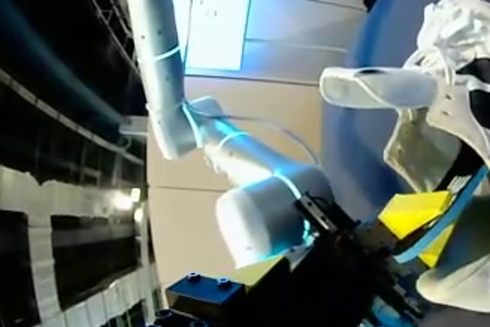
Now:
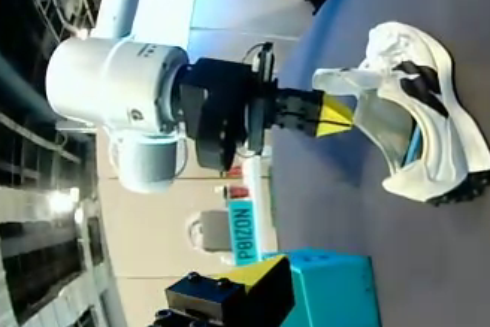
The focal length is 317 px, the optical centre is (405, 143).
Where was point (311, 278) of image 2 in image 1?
out of view
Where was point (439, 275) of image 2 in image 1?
out of view
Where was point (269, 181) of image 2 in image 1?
hidden
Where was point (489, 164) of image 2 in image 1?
out of view
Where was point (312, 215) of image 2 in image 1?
hidden
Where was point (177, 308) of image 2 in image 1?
on the gripper
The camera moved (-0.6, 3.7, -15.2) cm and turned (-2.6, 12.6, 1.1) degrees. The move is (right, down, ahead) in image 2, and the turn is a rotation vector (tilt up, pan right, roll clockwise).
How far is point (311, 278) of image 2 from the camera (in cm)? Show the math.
Same point in image 1: out of view, so can't triangulate
Estimated depth: about 49.0 cm
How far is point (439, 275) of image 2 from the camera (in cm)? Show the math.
Same point in image 1: out of view, so can't triangulate
Estimated depth: about 42.6 cm
